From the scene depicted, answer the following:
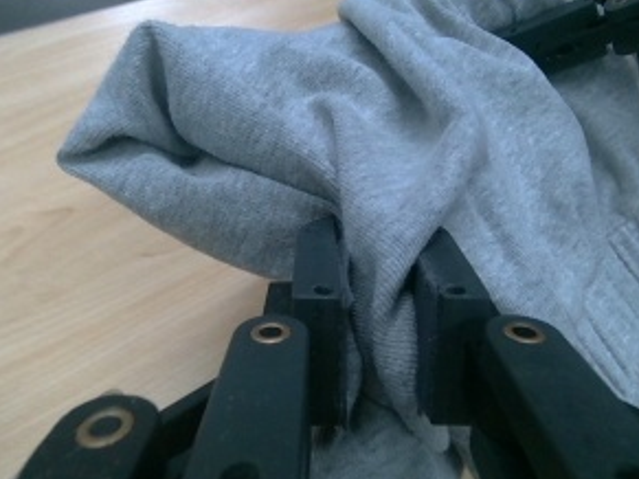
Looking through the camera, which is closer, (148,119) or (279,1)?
(148,119)

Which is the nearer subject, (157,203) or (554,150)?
(157,203)

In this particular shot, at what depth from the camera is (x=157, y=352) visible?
21.1 centimetres

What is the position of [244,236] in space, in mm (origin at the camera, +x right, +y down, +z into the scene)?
(-19, -1, 121)

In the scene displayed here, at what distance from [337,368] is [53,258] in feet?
0.68

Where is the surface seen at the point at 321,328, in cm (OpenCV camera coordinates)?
(0.0, 1.4, 7.8)

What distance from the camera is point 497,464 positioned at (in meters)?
0.07

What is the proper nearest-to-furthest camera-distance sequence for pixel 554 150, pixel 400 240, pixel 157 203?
pixel 400 240 < pixel 157 203 < pixel 554 150

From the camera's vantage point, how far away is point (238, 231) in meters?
0.12

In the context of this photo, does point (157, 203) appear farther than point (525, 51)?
No

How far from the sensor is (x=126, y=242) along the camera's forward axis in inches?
9.65

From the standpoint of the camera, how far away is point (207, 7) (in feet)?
1.29

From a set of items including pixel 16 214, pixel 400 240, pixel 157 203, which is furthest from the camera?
pixel 16 214

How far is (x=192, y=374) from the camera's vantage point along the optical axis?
20.7 cm

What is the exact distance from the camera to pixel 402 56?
14.0cm

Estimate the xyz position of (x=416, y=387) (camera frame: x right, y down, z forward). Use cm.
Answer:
(1.8, 2.8, 8.9)

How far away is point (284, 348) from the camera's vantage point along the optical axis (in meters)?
0.07

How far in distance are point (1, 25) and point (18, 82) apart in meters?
1.38

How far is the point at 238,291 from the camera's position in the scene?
23.3 centimetres

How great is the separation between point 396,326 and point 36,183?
0.25 meters

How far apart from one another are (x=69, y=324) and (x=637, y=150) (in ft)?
0.83

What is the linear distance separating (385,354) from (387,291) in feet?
0.04

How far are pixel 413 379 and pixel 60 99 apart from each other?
310 mm
